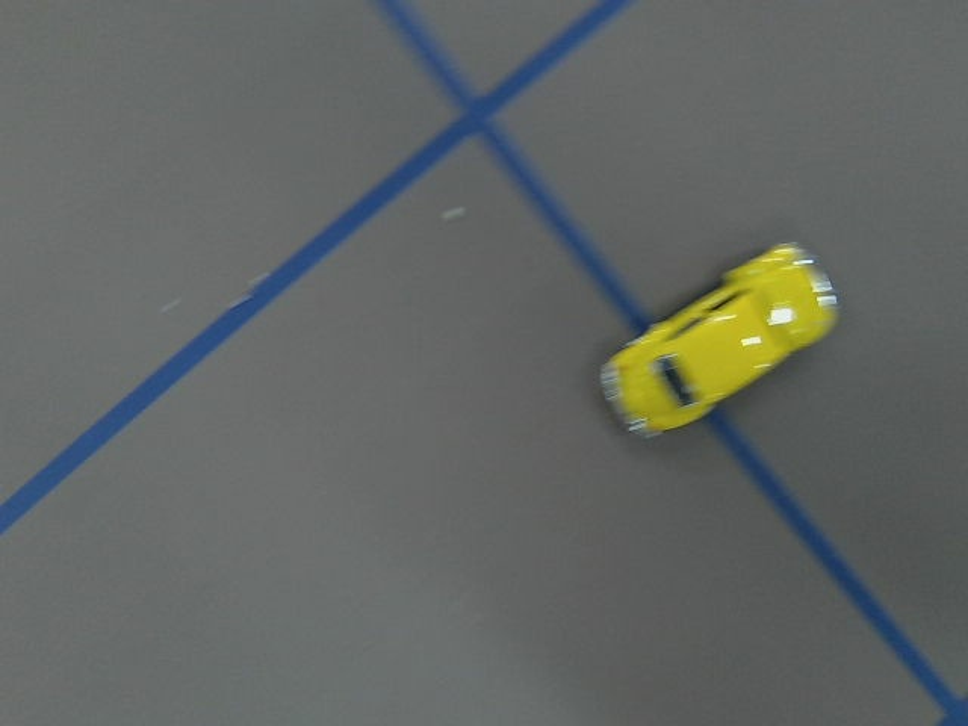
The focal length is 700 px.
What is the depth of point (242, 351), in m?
0.325
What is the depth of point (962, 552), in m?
0.362
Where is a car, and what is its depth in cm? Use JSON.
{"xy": [772, 309], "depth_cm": 31.8}
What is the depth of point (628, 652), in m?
0.349
